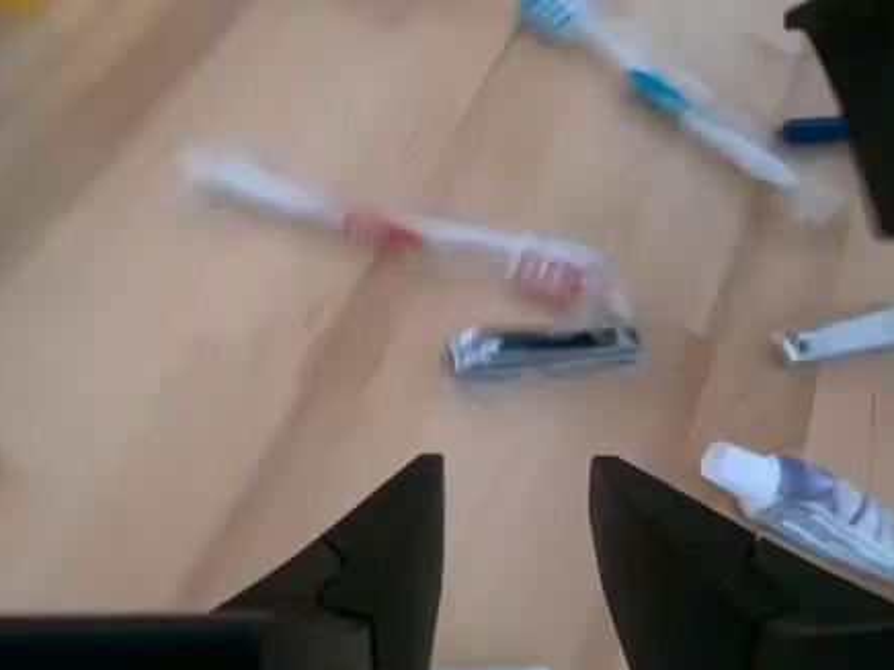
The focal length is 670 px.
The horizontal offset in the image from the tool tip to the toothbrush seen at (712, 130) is 4.2 inches right.
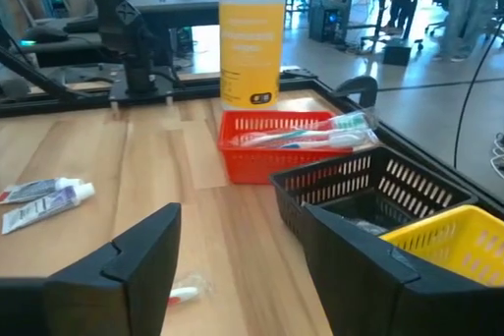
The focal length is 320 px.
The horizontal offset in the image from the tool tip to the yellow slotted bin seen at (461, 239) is 7.7 inches right.
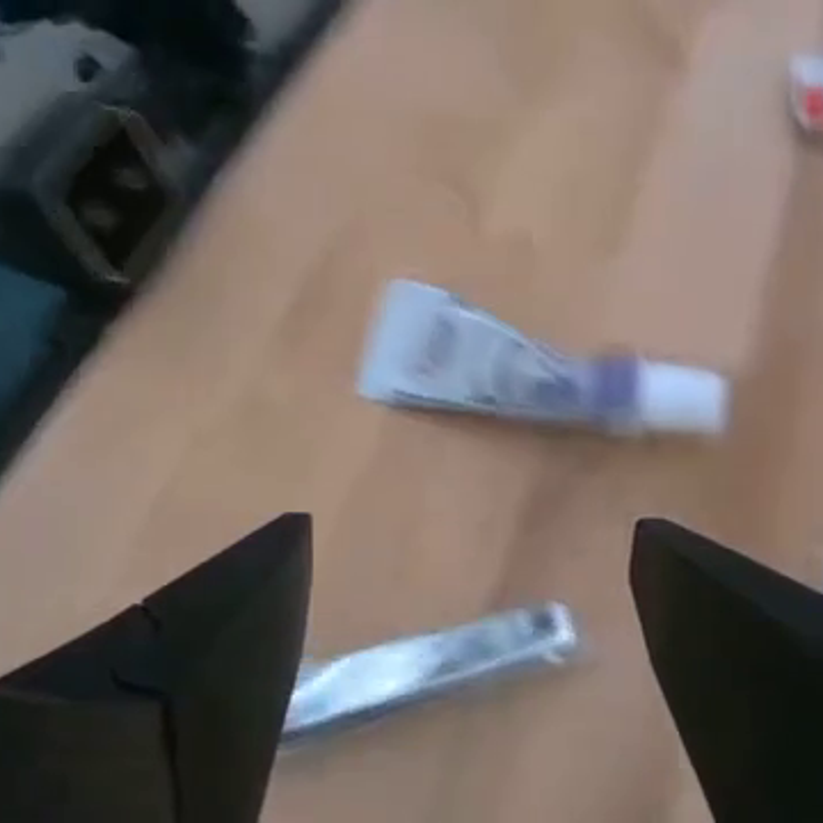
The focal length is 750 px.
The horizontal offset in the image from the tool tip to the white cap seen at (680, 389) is 2.1 inches right.
